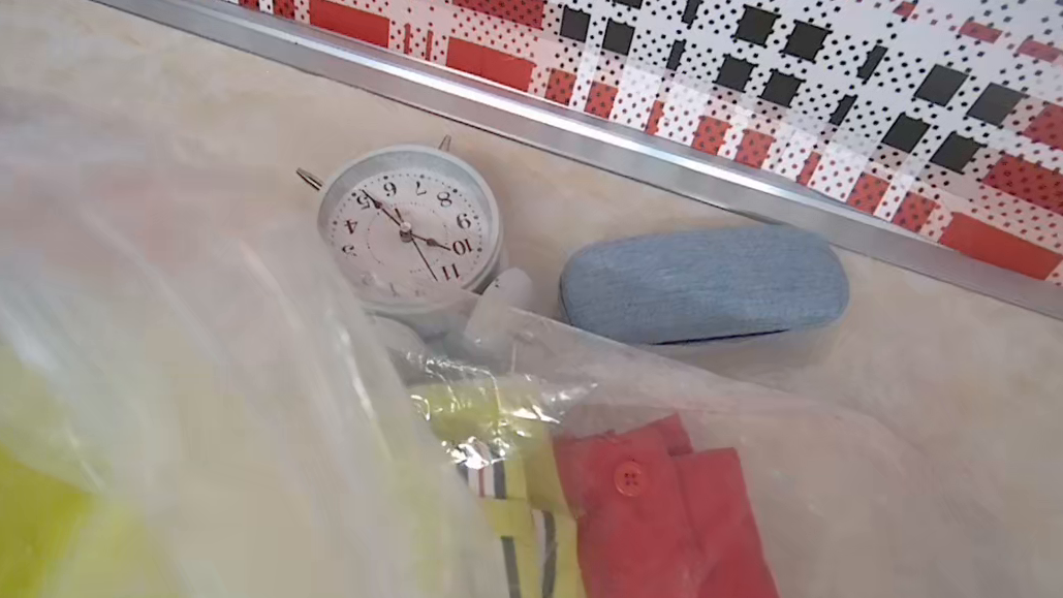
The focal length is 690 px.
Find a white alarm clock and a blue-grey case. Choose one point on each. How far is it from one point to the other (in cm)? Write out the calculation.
White alarm clock: pixel (412, 224), depth: about 38.8 cm
Blue-grey case: pixel (728, 280), depth: about 41.7 cm
Difference in the image plane: about 19.1 cm
Depth difference = 41.7 - 38.8 = 2.9 cm
Total distance = sqrt(difference in the image plane^2 + depth difference^2) = sqrt(19.1^2 + 2.9^2) = 19.3 cm
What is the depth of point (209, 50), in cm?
52.2
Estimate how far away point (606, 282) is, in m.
0.415
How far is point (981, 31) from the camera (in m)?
0.376
